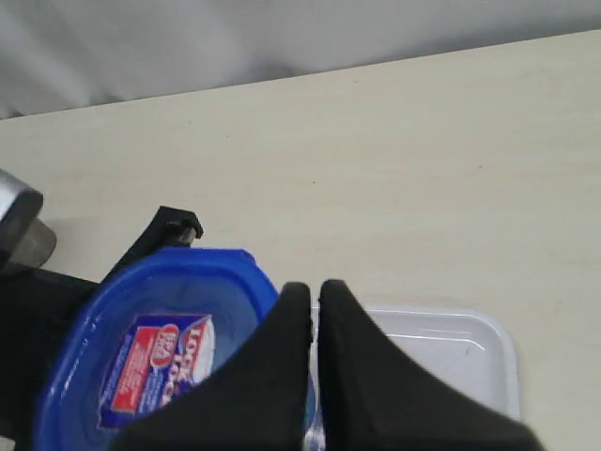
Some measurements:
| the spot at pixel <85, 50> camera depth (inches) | 25.4 |
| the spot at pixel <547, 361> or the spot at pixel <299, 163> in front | spot at pixel <547, 361> |
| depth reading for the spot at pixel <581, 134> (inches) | 15.9 |
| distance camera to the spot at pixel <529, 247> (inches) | 14.2 |
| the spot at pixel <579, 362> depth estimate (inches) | 11.9 |
